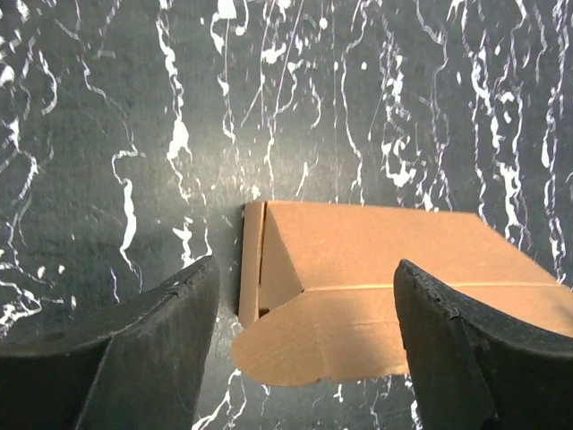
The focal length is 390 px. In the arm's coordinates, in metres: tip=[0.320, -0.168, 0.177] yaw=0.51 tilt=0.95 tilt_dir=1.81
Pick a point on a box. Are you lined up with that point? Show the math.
Box: at (370, 260)
Where the gripper would land if lowered vertically: (234, 246)
Offset right in the picture ≈ 0.056 m
Offset up in the picture ≈ -0.004 m
Picture right, in the arm's axes = (cos(yaw), sin(yaw)) = (cos(0.51), sin(0.51)) = (0.873, 0.488)
Picture up, in the arm's axes = (-sin(yaw), cos(yaw)) = (-0.488, 0.873)
Move = offset right · picture right + offset up · picture up = 0.056 · (0.873, 0.488) + (-0.004) · (-0.488, 0.873) = (0.051, 0.024) m
Goal = tip + move = (0.320, -0.168) + (0.051, 0.024) = (0.371, -0.144) m
Length of the move = √(0.051² + 0.024²) = 0.056 m
Lined up (within 0.02 m)? 0.056 ≥ 0.02, so no
